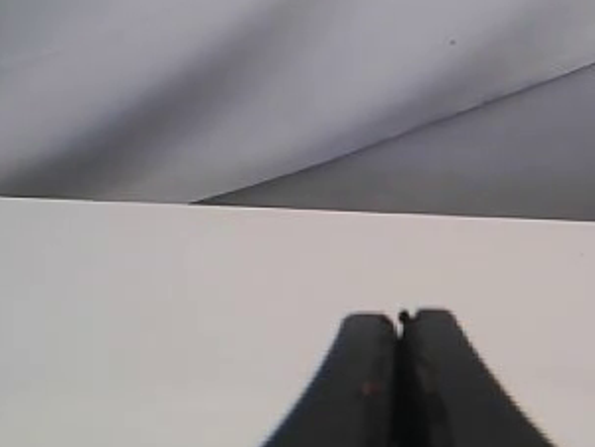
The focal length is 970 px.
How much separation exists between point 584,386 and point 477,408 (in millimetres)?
458

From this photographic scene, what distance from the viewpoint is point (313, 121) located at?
2.934 ft

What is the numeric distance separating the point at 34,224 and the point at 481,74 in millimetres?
411

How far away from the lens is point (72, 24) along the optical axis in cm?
83.4

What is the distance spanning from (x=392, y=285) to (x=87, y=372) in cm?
19.3

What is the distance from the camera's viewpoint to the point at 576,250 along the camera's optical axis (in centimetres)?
66.8

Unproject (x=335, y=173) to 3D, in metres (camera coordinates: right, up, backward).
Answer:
(0.036, 0.049, -0.938)

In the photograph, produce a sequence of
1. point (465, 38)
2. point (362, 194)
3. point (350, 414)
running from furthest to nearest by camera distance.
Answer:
point (362, 194) → point (465, 38) → point (350, 414)

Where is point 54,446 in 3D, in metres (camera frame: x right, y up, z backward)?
(-0.110, -0.101, -0.467)

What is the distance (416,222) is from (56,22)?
0.360 m

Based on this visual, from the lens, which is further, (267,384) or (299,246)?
(299,246)

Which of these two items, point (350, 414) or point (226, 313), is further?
point (226, 313)

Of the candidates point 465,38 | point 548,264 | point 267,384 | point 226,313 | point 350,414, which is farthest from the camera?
point 465,38

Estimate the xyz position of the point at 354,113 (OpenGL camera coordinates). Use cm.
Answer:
(5.3, 10.1, -89.0)

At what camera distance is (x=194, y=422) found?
1.590 ft

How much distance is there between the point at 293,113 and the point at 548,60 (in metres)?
0.236

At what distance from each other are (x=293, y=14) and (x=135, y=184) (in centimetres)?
22.7

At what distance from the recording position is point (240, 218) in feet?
2.262

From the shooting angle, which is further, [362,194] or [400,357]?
[362,194]

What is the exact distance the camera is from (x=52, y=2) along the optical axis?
0.823 m

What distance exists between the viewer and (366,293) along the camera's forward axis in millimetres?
602

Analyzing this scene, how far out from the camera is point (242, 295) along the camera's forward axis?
0.594m

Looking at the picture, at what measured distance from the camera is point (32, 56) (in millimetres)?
849
